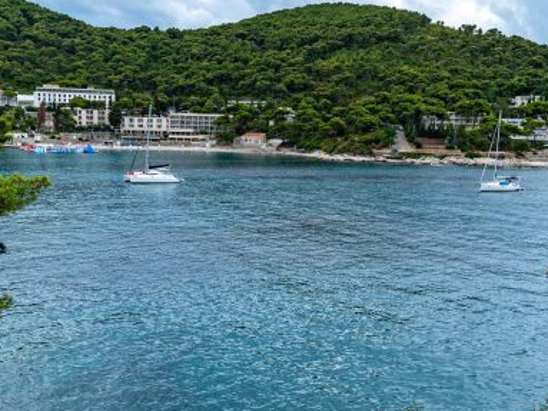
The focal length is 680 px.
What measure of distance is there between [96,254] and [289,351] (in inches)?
739

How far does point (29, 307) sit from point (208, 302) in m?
7.76

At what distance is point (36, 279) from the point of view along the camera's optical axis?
34.0m

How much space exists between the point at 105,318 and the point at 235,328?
551 centimetres

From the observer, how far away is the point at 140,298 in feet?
103

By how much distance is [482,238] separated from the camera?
47792mm

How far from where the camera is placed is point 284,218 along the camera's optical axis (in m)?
54.4

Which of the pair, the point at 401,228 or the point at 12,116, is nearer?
the point at 12,116

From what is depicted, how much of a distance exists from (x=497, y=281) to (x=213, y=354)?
59.0 ft

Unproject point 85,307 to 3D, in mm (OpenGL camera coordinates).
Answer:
(-8303, -4487, -29987)

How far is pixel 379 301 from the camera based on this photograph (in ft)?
105

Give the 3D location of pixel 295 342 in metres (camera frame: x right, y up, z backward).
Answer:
(0.83, -5.30, -26.17)

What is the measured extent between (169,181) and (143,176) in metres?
2.79

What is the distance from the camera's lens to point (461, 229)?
168ft

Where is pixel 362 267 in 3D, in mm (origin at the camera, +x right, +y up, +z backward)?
(5082, -3553, -39021)

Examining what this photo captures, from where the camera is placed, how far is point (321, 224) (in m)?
52.4

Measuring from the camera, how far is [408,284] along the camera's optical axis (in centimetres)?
3528

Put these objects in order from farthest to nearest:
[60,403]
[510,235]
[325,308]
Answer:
1. [510,235]
2. [325,308]
3. [60,403]

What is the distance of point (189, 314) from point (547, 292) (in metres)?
17.8

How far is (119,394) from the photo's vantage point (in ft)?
69.4

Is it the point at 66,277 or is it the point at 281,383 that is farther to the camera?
the point at 66,277

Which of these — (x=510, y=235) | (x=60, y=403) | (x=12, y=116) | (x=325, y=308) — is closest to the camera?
(x=12, y=116)

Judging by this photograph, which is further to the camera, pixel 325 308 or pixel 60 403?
pixel 325 308
